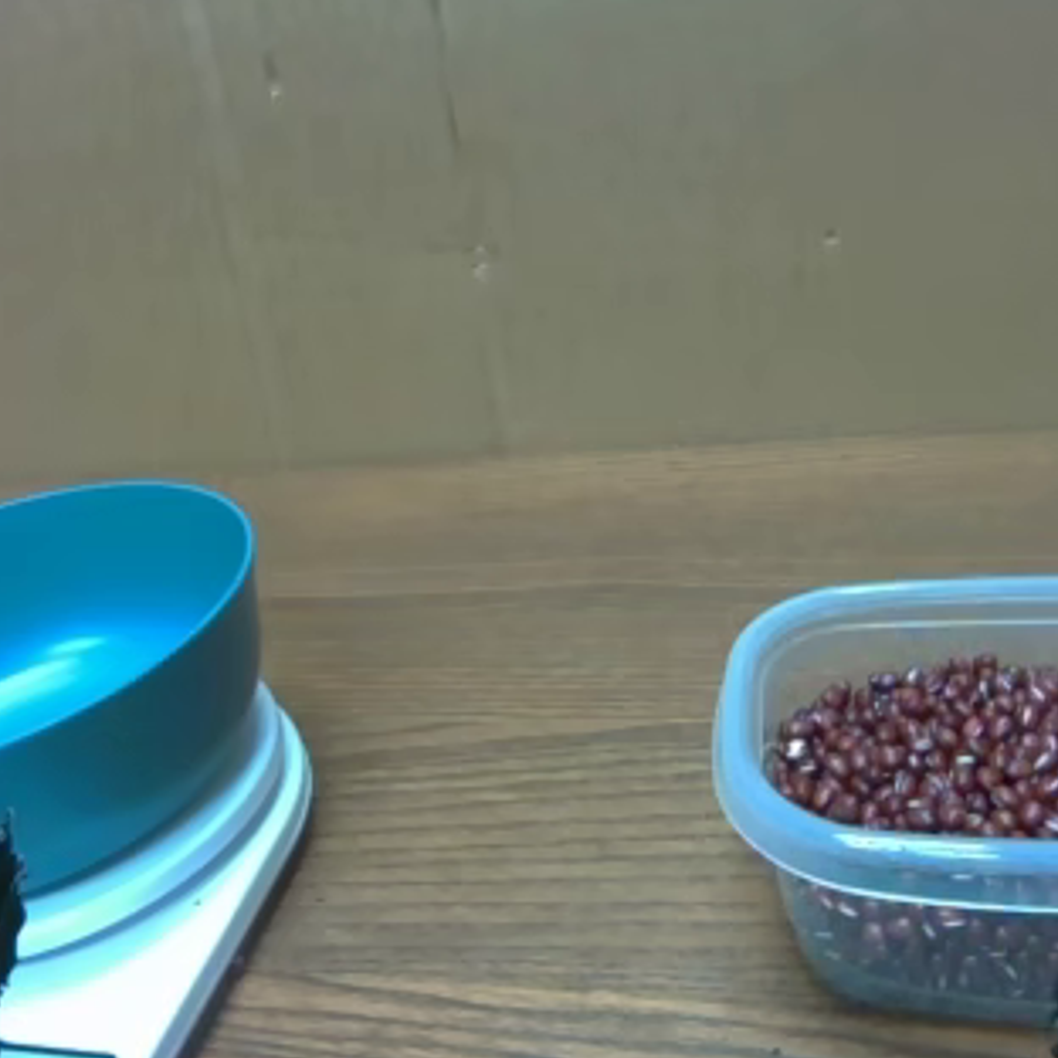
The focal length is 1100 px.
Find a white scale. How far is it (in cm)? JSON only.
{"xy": [137, 930], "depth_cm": 31.6}
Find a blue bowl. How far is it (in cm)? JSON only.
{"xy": [8, 669], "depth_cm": 40.8}
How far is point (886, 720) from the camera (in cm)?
31.6
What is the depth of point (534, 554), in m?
0.544
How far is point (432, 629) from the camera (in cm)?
49.3
